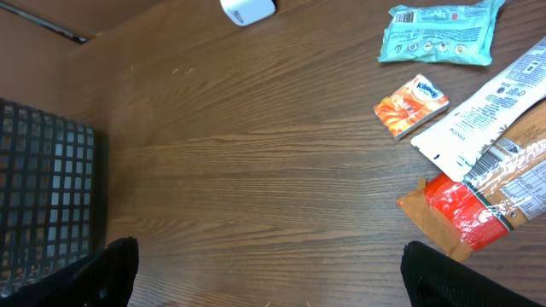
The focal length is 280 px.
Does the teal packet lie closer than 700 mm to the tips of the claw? yes
